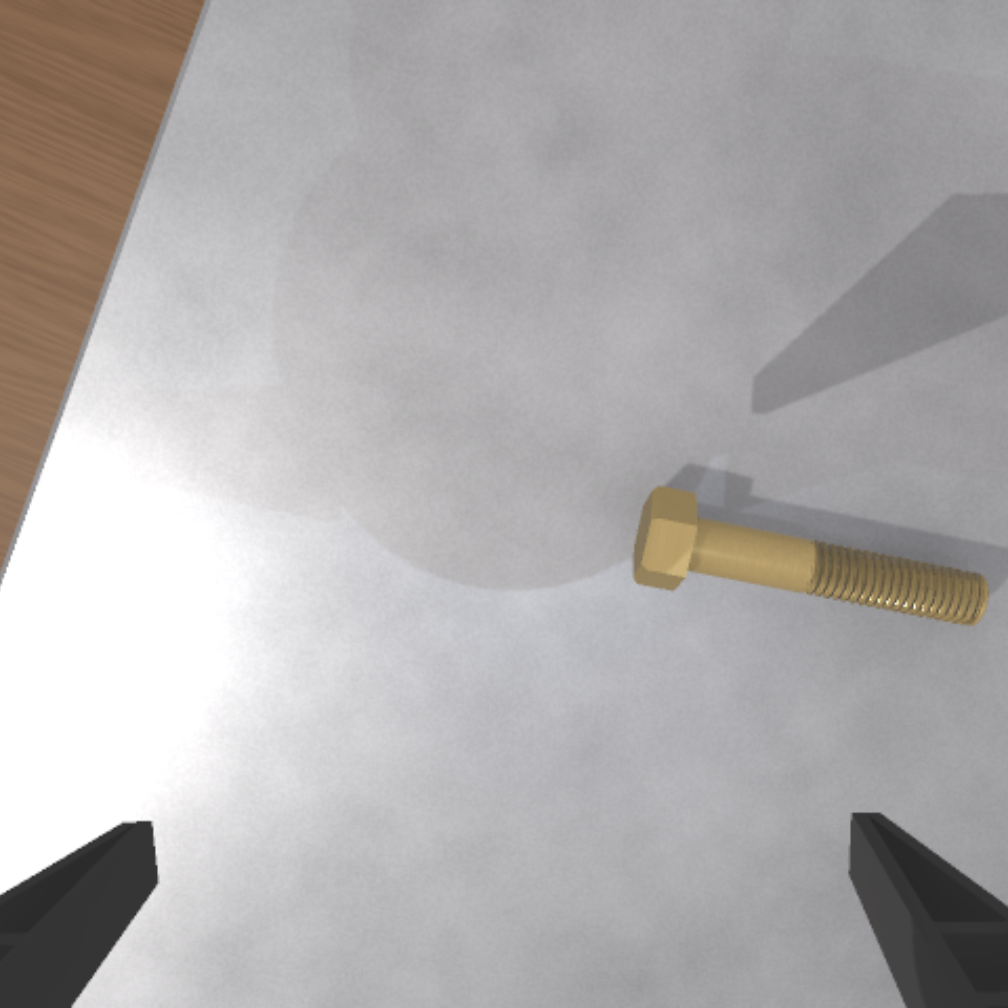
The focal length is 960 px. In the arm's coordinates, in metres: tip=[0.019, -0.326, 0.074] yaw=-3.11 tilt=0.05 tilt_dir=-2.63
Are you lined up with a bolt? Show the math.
Bolt: pixel (794, 563)
Going straight down, the gripper lands at: (522, 585)
Error right in the picture ≈ 0.057 m
Error up in the picture ≈ 0.007 m
Picture right, in the arm's axes = (cos(yaw), sin(yaw)) = (cos(-3.11), sin(-3.11)) = (-1.000, -0.032)
Picture up, in the arm's axes = (-sin(yaw), cos(yaw)) = (0.032, -1.000)
Move = error right × picture right + error up × picture up = 0.057 × (-1.000, -0.032) + 0.007 × (0.032, -1.000) = (-0.057, -0.009) m
Goal = tip + move = (0.019, -0.326) + (-0.057, -0.009) = (-0.038, -0.335) m
Distance to move = √((-0.057)² + (-0.009)²) = 0.058 m
Lined up (within 0.02 m)? 0.058 ≥ 0.02, so no
